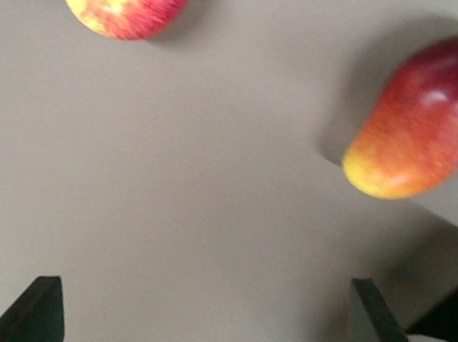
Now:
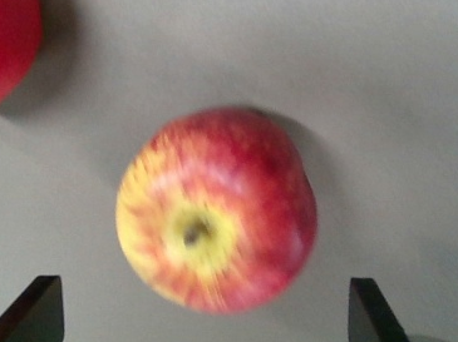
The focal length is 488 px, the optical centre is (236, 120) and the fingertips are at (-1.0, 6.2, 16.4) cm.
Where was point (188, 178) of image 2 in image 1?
out of view
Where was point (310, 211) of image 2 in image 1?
out of view
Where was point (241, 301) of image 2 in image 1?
[139, 22]
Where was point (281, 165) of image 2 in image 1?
out of view
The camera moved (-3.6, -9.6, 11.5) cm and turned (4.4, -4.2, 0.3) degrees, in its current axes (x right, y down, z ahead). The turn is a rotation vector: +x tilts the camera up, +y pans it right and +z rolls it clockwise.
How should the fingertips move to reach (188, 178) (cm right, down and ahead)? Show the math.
Same point in image 1: out of view, so can't triangulate
Estimated depth ≈ 15.9 cm
Right of the camera = (x − centre x) × depth ÷ focal length = (188 − 236) × 15.9 ÷ 488 = -1.6 cm
Down from the camera = (y − centre y) × depth ÷ focal length = (178 − 120) × 15.9 ÷ 488 = 1.9 cm
Offset = (right, down, depth) − fingertips = (-1.6, 1.9, 15.9) − (-1.0, 6.2, 16.4) = (-0.6, -4.3, -0.5) cm
Between the fingers? no
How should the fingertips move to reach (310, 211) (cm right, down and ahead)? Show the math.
Same point in image 1: out of view, so can't triangulate
Estimated depth ≈ 17.0 cm
Right of the camera = (x − centre x) × depth ÷ focal length = (310 − 236) × 17.0 ÷ 488 = 2.6 cm
Down from the camera = (y − centre y) × depth ÷ focal length = (211 − 120) × 17.0 ÷ 488 = 3.2 cm
Offset = (right, down, depth) − fingertips = (2.6, 3.2, 17.0) − (-1.0, 6.2, 16.4) = (3.6, -3.0, 0.6) cm
Between the fingers? no
